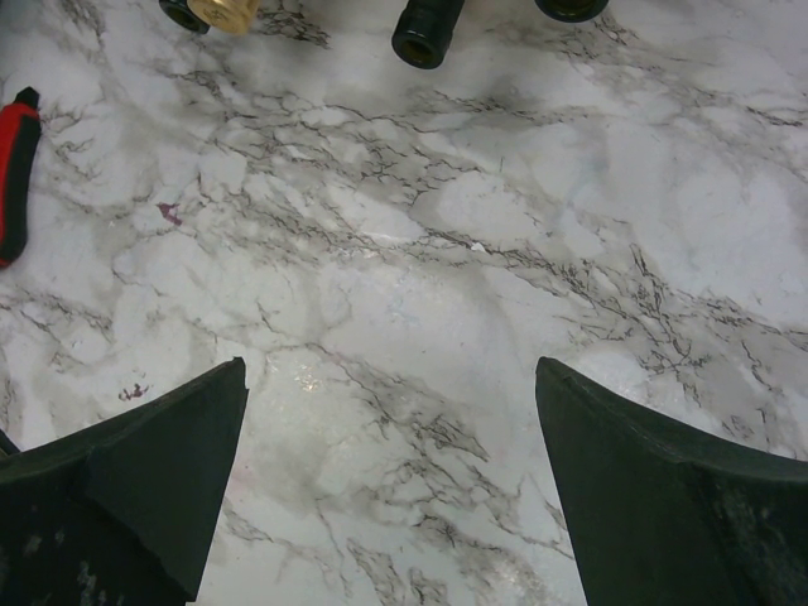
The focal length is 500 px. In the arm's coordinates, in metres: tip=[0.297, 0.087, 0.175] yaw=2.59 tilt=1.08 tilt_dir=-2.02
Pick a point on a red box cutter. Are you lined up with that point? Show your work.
Red box cutter: pixel (20, 126)
Where the gripper would land, going straight down: (451, 388)
Error right in the picture: about -0.341 m
Error up in the picture: about 0.212 m
Picture right, in the arm's axes = (cos(yaw), sin(yaw)) = (cos(2.59), sin(2.59)) = (-0.852, 0.524)
Picture up, in the arm's axes = (-sin(yaw), cos(yaw)) = (-0.524, -0.852)
Move = error right * picture right + error up * picture up = -0.341 * (-0.852, 0.524) + 0.212 * (-0.524, -0.852) = (0.179, -0.359) m
Goal = tip + move = (0.297, 0.087) + (0.179, -0.359) = (0.476, -0.272) m
Distance to move = sqrt(0.179^2 + (-0.359)^2) = 0.401 m
Lined up (within 0.02 m)? 0.401 >= 0.02, so no
